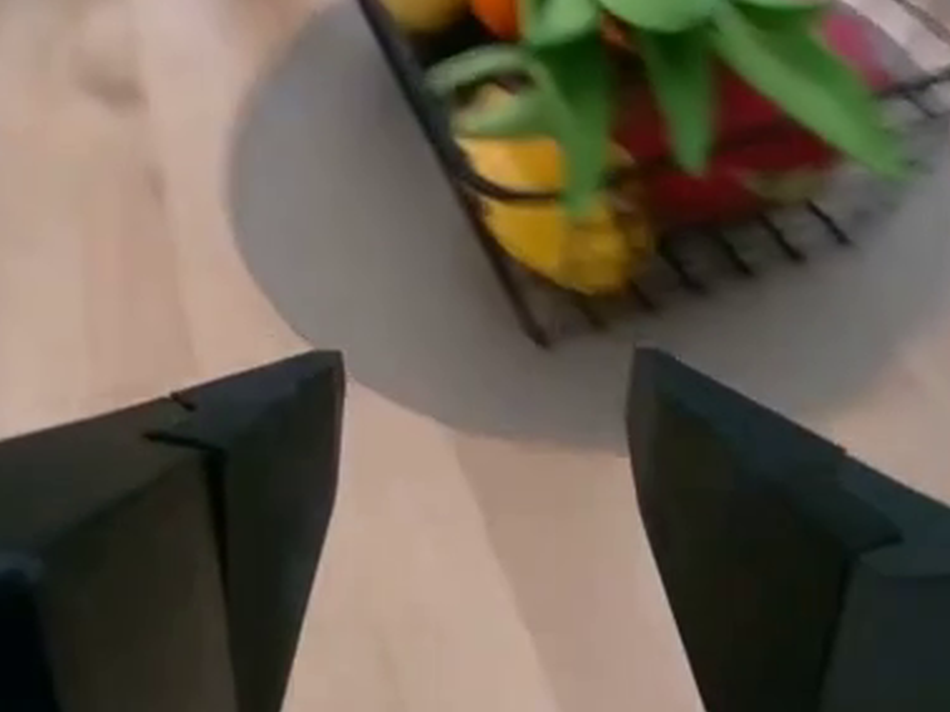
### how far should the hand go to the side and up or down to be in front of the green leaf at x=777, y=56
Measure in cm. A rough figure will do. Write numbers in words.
Right eleven centimetres, up three centimetres

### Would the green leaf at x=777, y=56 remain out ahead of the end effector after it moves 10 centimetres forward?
Yes

